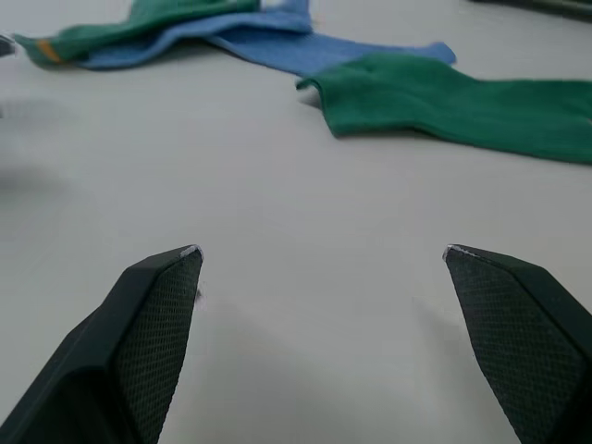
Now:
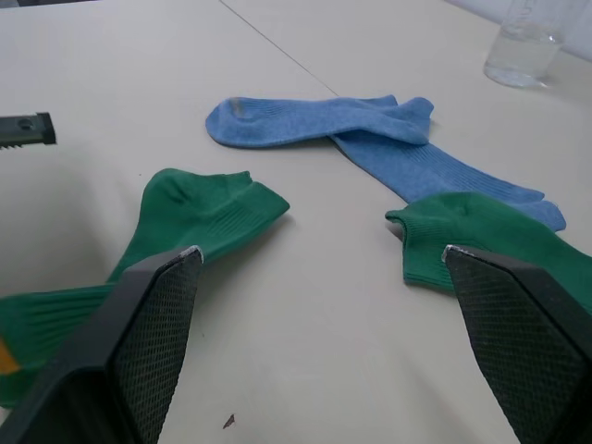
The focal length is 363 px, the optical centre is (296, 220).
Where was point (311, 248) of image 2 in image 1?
[229, 131]
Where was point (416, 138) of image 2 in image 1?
[302, 26]
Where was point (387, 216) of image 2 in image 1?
[298, 86]
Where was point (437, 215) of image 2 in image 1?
[345, 72]
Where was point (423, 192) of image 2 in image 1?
[324, 68]
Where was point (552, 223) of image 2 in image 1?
[445, 63]
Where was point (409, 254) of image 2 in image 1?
[330, 111]
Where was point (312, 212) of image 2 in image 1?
[219, 104]
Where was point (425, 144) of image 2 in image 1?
[311, 32]
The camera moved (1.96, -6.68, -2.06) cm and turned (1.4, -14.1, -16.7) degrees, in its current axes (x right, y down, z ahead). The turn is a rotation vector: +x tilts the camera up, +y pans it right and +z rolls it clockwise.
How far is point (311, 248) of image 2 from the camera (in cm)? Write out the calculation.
Same point in image 1: (229, 131)
Lens distortion: small
Without the rotation = (229, 131) rotated by (-1.4, 14.1, 16.7) degrees = (345, 138)
Parallax in y = 138 - 248 = -110 px
Pixels from centre = 138 - 220 = -82 px
Depth = (focal length × move down - pixels from centre × move ahead) / parallax = (363 × (-6.68) - (-82) × (-2.06)) / (-110) = (-2424.84 - 168.92) / (-110) = -2593.76 / (-110) = 23.6 cm
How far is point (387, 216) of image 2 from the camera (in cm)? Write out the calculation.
Same point in image 1: (298, 86)
Lens distortion: small
Without the rotation = (298, 86) rotated by (-1.4, 14.1, 16.7) degrees = (427, 110)
Parallax in y = 110 - 216 = -106 px
Pixels from centre = 110 - 220 = -110 px
Depth = (focal length × move down - pixels from centre × move ahead) / parallax = (363 × (-6.68) - (-110) × (-2.06)) / (-106) = (-2424.84 - 226.6) / (-106) = -2651.44 / (-106) = 25.0 cm
